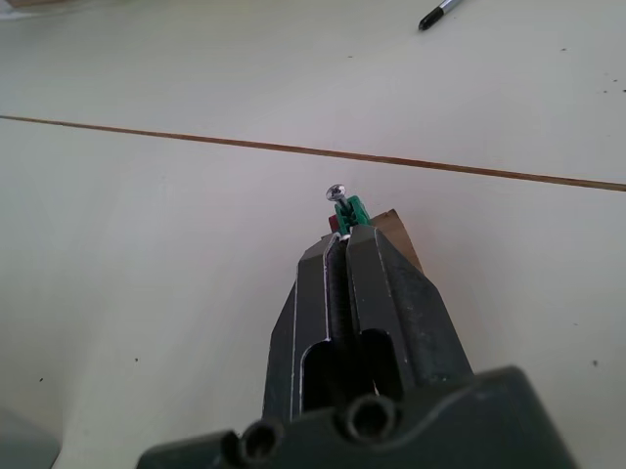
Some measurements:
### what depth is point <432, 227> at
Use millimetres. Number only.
118

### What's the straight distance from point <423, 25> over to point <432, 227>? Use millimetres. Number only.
118

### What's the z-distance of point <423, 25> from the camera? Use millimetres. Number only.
182

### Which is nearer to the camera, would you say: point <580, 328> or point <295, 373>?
point <295, 373>

